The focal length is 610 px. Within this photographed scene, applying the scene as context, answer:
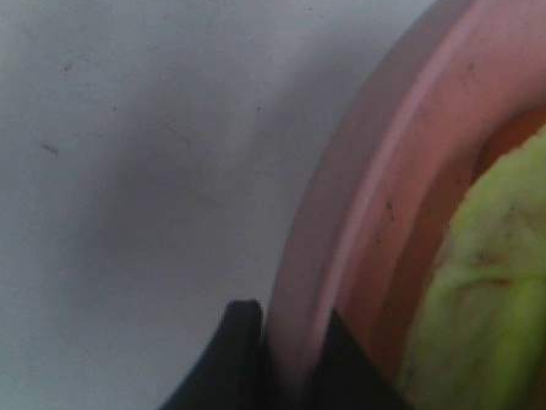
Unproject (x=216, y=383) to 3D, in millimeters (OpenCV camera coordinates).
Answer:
(-8, 25, 86)

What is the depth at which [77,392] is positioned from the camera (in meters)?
0.20

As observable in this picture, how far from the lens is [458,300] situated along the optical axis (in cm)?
12.5

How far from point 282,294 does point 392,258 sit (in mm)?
37

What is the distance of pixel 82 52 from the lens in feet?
0.64

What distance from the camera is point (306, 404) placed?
0.09 m

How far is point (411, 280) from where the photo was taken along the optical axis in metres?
0.13

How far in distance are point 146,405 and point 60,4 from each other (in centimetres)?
13.6

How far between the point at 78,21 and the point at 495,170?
0.14 m

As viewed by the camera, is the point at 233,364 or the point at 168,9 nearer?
the point at 233,364

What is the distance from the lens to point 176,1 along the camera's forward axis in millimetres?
208

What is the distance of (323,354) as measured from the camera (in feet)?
0.31

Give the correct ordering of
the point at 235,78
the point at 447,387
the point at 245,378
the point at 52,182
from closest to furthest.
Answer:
the point at 245,378, the point at 447,387, the point at 52,182, the point at 235,78

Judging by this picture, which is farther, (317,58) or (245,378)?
(317,58)

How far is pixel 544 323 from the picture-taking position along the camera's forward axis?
0.415 feet

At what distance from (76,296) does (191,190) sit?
0.170 feet

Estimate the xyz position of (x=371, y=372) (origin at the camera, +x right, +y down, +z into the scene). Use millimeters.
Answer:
(14, 24, 90)

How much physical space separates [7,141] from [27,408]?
0.274 ft

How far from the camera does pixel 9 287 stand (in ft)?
0.62

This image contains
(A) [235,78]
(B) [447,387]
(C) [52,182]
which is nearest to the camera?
(B) [447,387]

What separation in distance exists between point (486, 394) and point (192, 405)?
0.232 ft

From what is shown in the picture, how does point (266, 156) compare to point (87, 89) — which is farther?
point (266, 156)

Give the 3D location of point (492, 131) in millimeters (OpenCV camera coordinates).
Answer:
(49, -17, 137)
